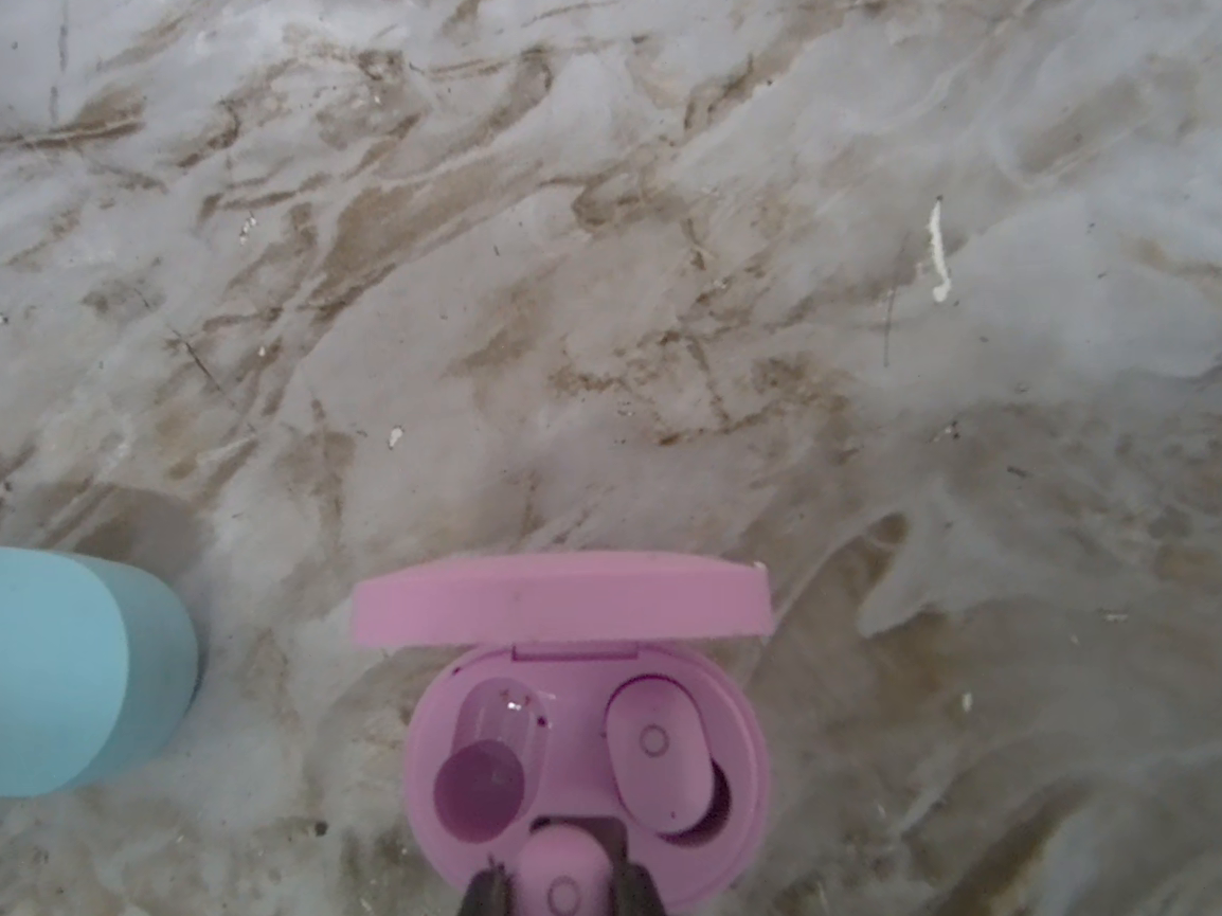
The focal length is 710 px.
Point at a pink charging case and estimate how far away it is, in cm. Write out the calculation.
Position in the image: (579, 725)
Opposite edges: (406, 799), (769, 775)
Size in the image = sqrt((769 - 406)^2 + (799 - 775)^2) = 364 px
Real size ≈ 5.9 cm
Distance = focal length * real size / size in the image = 710 * 5.9 / 364 = 11.5 cm
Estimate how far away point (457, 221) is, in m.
0.152
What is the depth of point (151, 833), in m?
0.143
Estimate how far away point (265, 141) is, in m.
0.163
